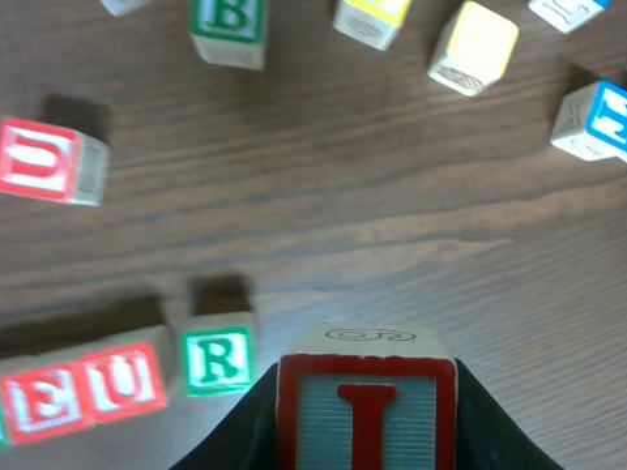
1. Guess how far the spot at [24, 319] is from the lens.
That's 21.4 cm.
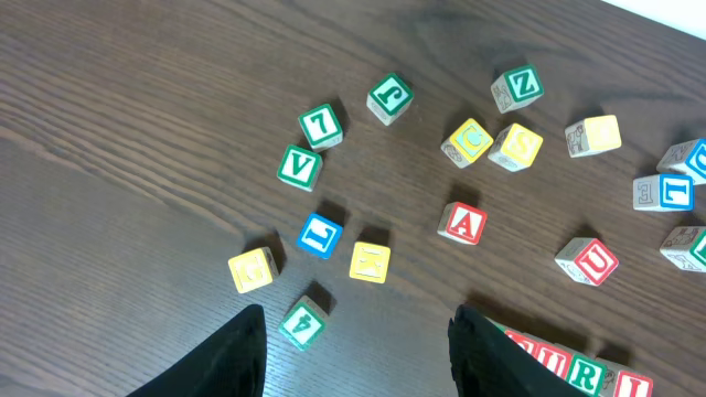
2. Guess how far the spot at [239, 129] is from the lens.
That's 33.8 cm.
